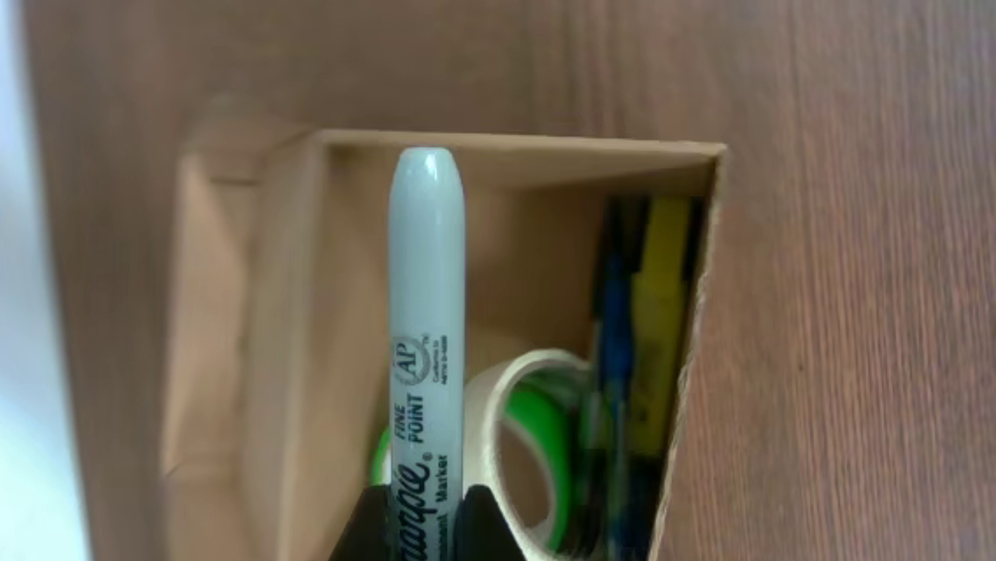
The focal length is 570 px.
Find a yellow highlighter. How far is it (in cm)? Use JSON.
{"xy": [658, 290], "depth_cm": 23.1}
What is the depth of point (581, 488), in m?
0.232
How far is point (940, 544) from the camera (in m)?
0.219
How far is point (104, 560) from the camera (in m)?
0.426
